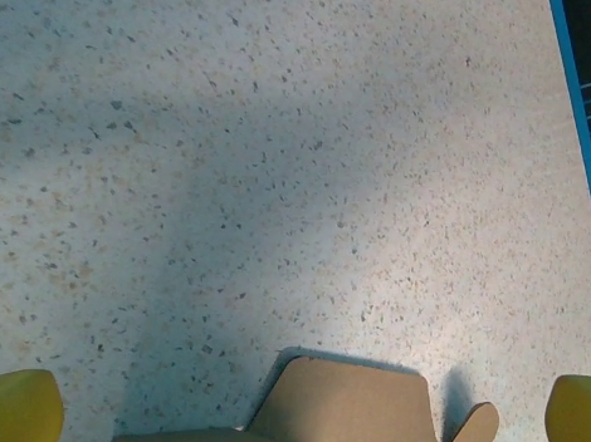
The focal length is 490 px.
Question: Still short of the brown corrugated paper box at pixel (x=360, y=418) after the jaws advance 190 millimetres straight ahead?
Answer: No

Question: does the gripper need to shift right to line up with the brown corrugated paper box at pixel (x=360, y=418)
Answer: Yes

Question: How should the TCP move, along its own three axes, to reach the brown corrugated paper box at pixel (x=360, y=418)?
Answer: 31 millimetres to the right, 136 millimetres down and 114 millimetres forward

